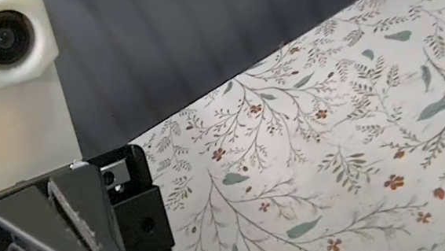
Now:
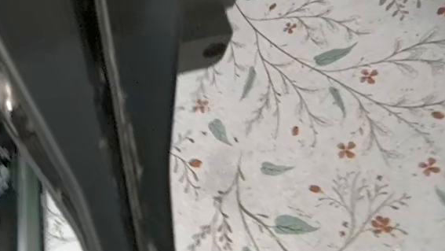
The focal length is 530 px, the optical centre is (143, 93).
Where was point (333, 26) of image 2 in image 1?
[300, 203]
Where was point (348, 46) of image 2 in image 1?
[314, 219]
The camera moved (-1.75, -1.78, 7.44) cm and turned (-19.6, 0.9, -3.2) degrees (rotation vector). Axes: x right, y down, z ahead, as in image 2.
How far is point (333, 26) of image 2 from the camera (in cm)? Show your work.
In image 1: (300, 203)
Lens distortion: small, but non-square pixels can throw off triangulation
Estimated depth ≈ 45.4 cm
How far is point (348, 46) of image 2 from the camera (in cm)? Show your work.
In image 1: (314, 219)
Lens distortion: small, but non-square pixels can throw off triangulation
Estimated depth ≈ 43.6 cm
